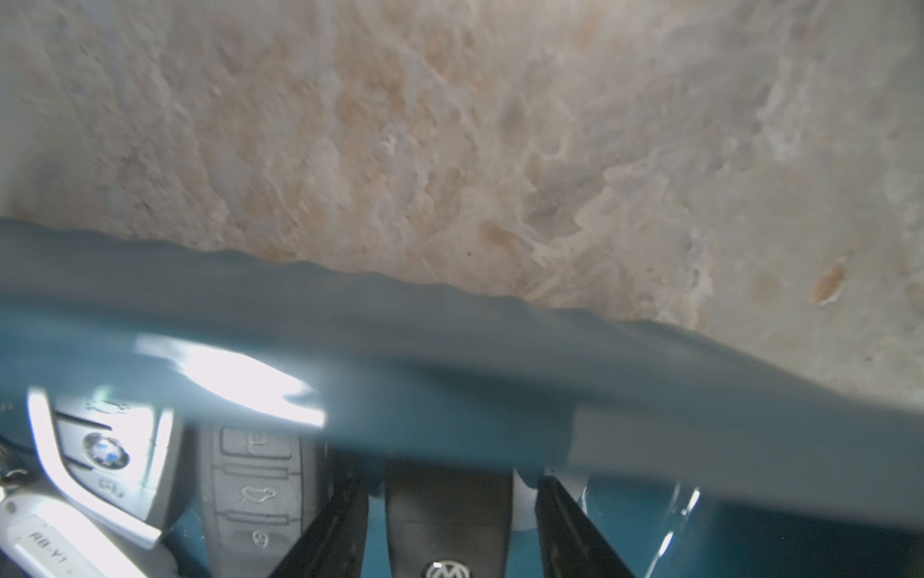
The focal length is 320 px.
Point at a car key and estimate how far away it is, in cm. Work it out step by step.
Location: (261, 470)
Endpoints: (202, 502), (324, 502)
Size in pixels = 324 - 202 = 122 px
Real size ≈ 3.0 cm
Distance from the camera = focal length · real size / size in pixels = 320 · 3.0 / 122 = 7.9 cm
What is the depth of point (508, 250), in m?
0.083
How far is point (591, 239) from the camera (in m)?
0.082
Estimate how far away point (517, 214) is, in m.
0.081
